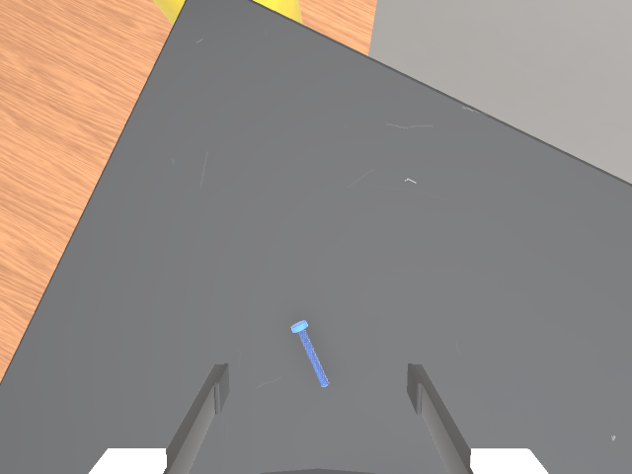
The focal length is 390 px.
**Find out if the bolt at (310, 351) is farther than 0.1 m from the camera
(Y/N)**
Y.

